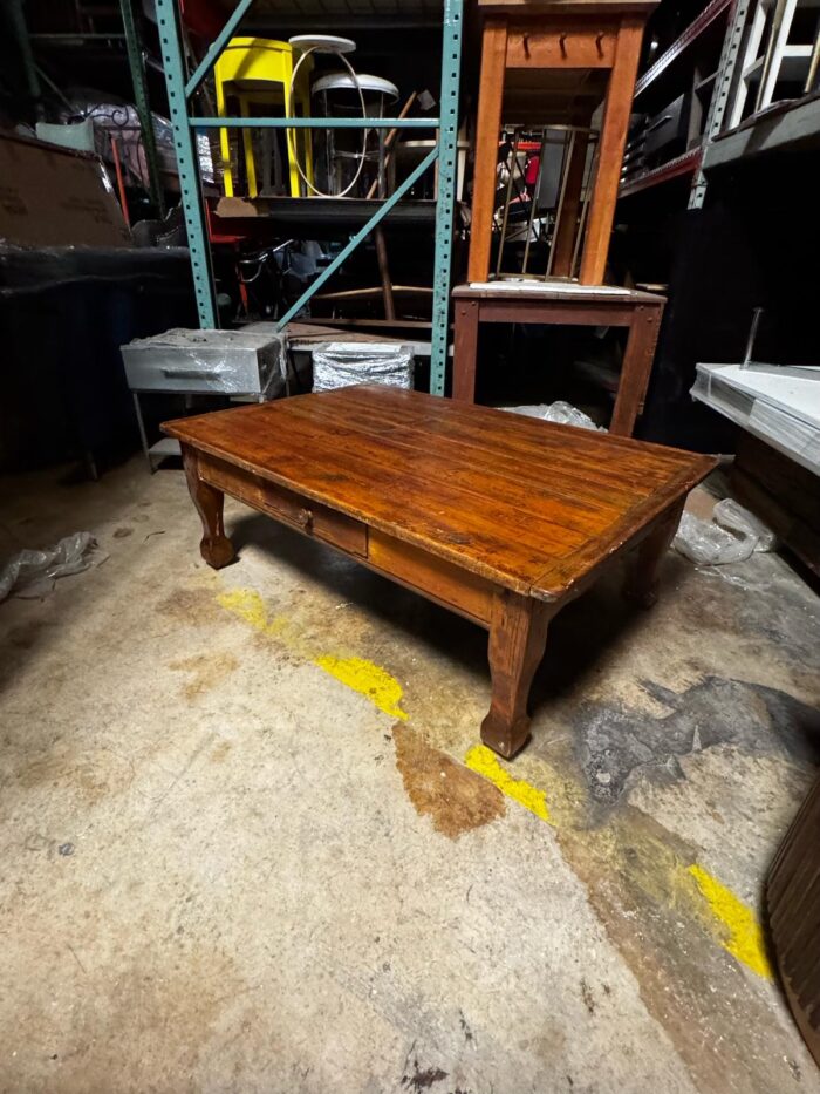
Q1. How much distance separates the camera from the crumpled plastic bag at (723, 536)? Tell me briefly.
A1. The camera sees the crumpled plastic bag at (723, 536) at a depth of 210cm.

